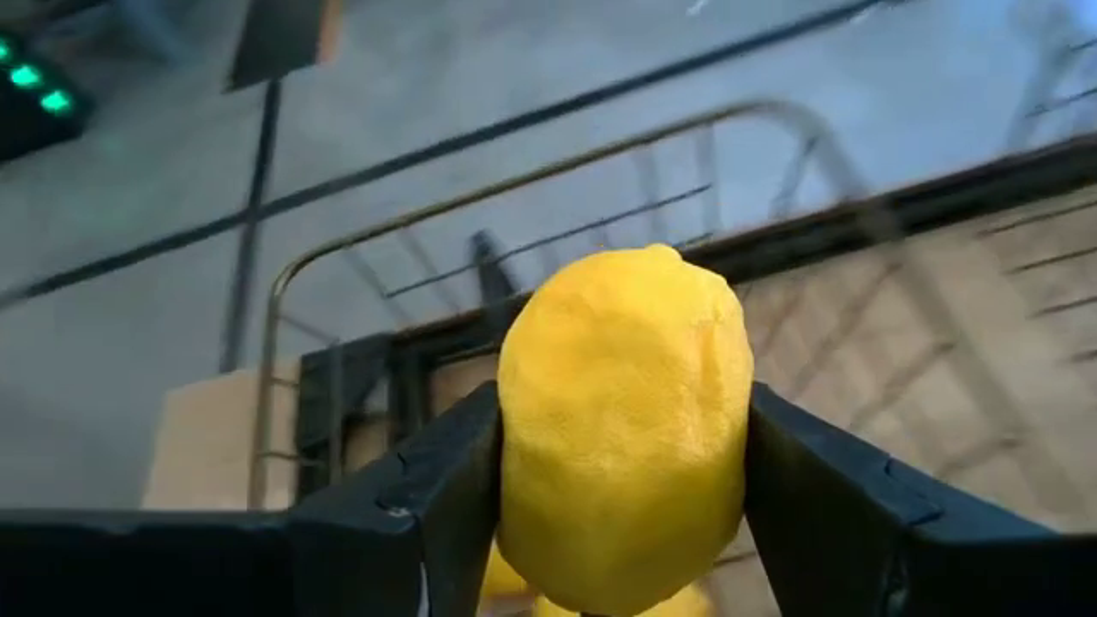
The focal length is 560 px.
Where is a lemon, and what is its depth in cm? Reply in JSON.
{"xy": [626, 360], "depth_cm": 8.8}
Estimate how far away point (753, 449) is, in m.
0.086
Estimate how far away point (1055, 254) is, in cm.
27.5
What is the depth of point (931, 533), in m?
0.054
